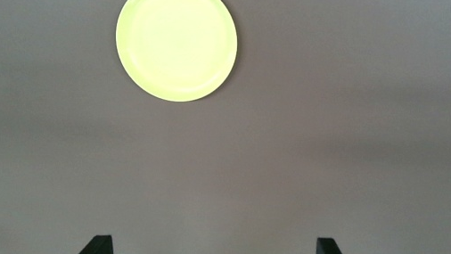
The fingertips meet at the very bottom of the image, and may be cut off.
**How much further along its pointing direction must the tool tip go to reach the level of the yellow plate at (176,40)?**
39.7 cm

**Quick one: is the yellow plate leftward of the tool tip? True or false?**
true

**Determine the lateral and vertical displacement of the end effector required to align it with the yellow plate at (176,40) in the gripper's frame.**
left 8.6 cm, up 14.1 cm

